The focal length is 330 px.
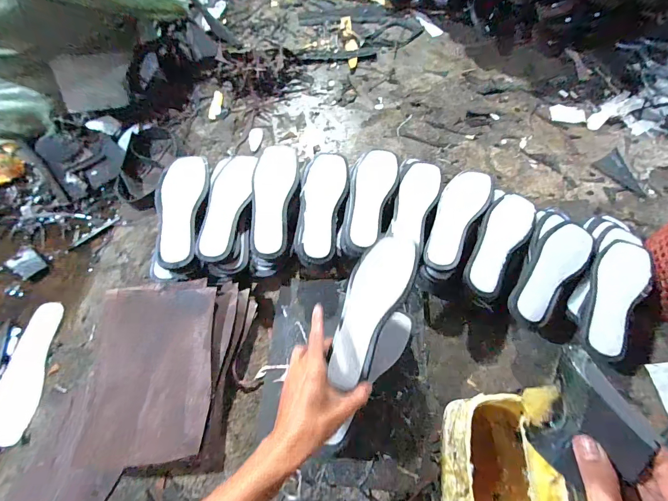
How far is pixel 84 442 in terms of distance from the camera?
19.01 inches

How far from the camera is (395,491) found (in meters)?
0.484

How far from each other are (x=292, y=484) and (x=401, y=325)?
28.8 cm

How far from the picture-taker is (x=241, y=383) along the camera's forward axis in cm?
55.8

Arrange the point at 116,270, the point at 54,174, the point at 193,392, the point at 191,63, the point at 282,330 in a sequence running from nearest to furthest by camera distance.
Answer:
the point at 193,392, the point at 282,330, the point at 116,270, the point at 54,174, the point at 191,63

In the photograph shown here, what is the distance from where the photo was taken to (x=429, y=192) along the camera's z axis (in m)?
0.633

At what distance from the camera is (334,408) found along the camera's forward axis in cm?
37.3

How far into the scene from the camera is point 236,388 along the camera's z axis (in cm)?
55.2

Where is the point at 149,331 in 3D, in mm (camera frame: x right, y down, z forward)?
(-303, 133, 535)

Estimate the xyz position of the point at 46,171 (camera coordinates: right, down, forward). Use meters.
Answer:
(-0.698, -0.192, 0.791)

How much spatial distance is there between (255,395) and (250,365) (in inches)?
2.02

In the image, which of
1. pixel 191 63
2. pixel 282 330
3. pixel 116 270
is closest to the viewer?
pixel 282 330

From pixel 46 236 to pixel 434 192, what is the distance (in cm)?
84.5

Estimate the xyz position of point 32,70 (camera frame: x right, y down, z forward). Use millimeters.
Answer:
(-671, -401, 725)

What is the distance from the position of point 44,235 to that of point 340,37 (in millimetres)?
925

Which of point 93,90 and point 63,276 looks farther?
point 93,90

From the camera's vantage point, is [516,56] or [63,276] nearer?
[63,276]

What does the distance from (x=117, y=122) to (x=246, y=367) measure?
737mm

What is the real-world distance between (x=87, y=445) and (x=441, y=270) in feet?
2.021

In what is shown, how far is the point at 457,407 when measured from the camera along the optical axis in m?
0.477

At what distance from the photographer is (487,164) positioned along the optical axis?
78.1 cm

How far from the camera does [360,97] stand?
0.866 meters

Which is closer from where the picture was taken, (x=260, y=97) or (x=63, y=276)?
(x=63, y=276)
